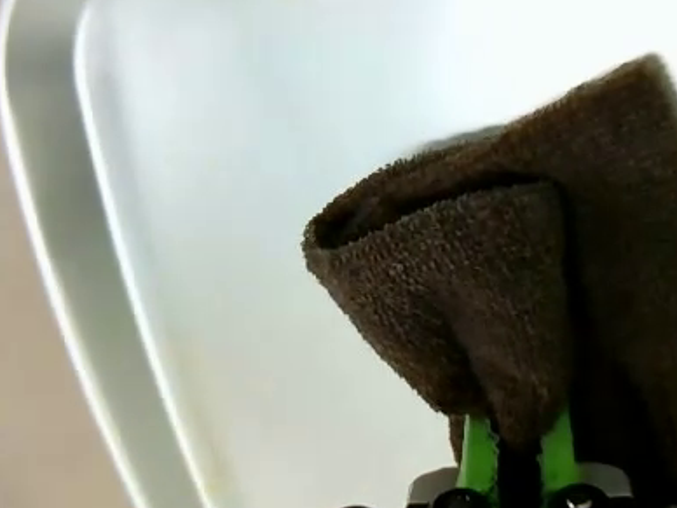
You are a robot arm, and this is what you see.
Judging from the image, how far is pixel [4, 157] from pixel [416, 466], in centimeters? 21.3 cm
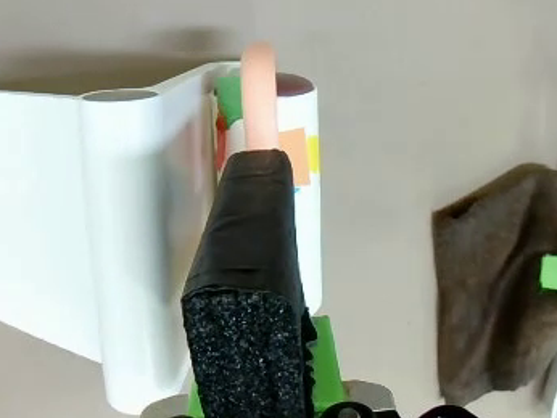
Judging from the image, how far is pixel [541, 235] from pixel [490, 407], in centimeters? 17.2 cm
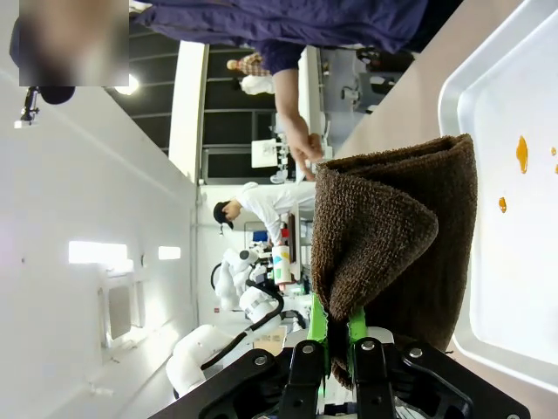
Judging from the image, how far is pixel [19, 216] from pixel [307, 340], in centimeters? 198.1 cm
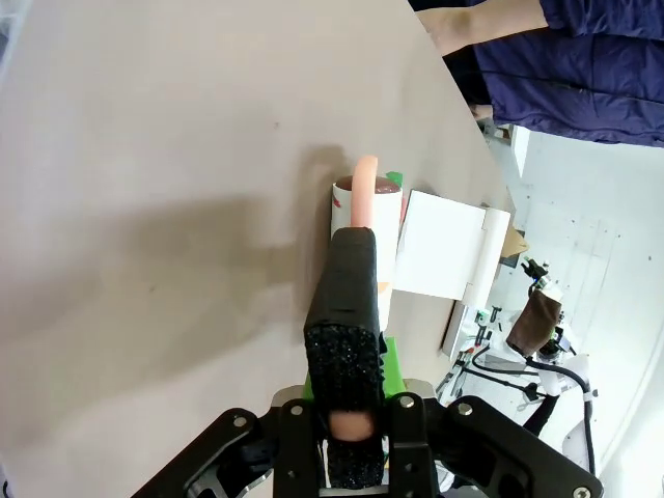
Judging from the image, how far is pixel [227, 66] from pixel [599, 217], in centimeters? 437.5 cm
